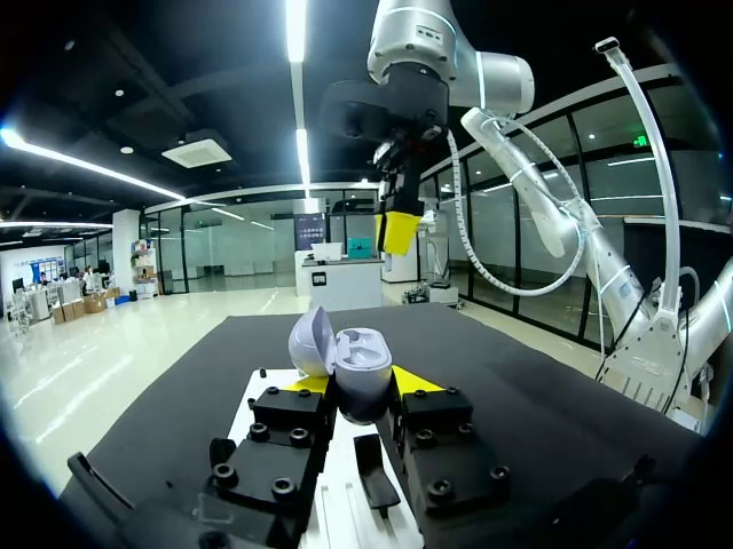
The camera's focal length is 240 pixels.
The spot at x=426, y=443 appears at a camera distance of 6 centimetres.
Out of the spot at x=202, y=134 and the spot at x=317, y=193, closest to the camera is the spot at x=202, y=134.
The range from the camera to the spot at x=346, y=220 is 444 centimetres.
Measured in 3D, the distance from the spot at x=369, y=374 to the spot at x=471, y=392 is 25 centimetres.
